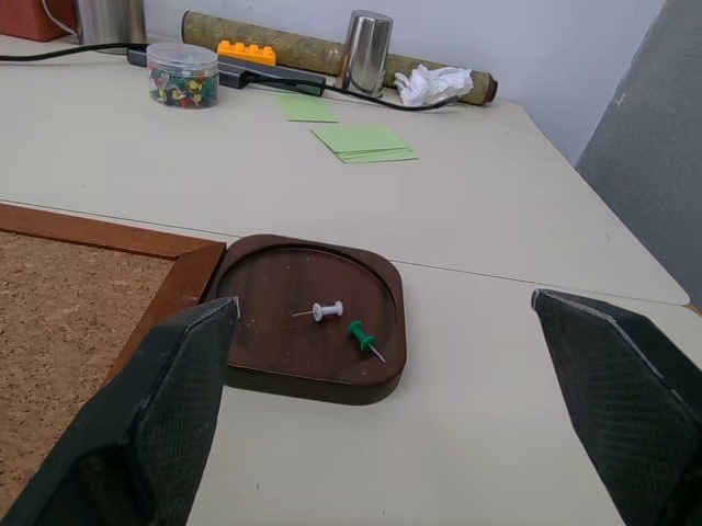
Q: Can the camera see the white pin right now? Reply YES or NO.
A: YES
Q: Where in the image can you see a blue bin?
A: no blue bin in this image
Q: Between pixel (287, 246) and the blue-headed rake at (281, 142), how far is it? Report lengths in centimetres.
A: blue-headed rake not found
